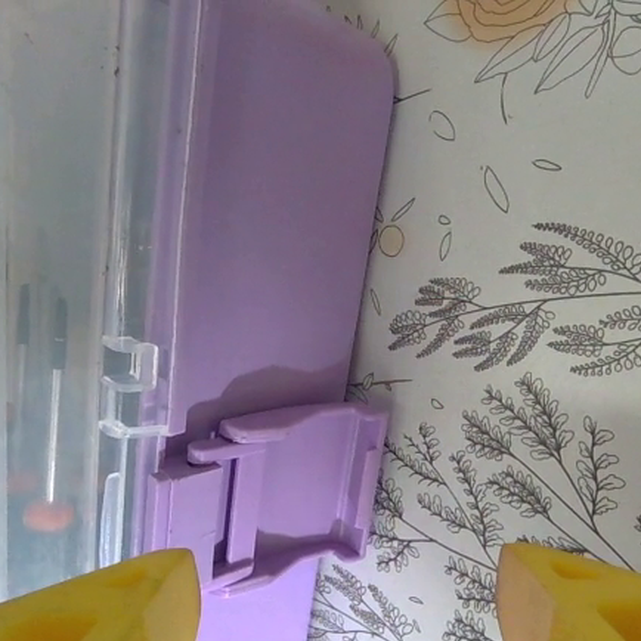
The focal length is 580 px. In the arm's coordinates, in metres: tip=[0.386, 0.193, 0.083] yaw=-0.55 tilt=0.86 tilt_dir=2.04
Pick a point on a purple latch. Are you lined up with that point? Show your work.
Purple latch: at (293, 495)
Where the gripper would land if it went straight down: (539, 489)
Error right in the picture ≈ -0.052 m
Error up in the picture ≈ -0.004 m
Picture right, in the arm's axes = (cos(yaw), sin(yaw)) = (cos(-0.55), sin(-0.55)) = (0.853, -0.523)
Picture up, in the arm's axes = (-sin(yaw), cos(yaw)) = (0.523, 0.853)
Move = error right * picture right + error up * picture up = -0.052 * (0.853, -0.523) + (-0.004) * (0.523, 0.853) = (-0.046, 0.024) m
Target = tip + move = (0.386, 0.193) + (-0.046, 0.024) = (0.340, 0.217) m
Length of the move = sqrt((-0.046)^2 + 0.024^2) = 0.052 m
Lined up (within 0.02 m)? 0.052 >= 0.02, so no
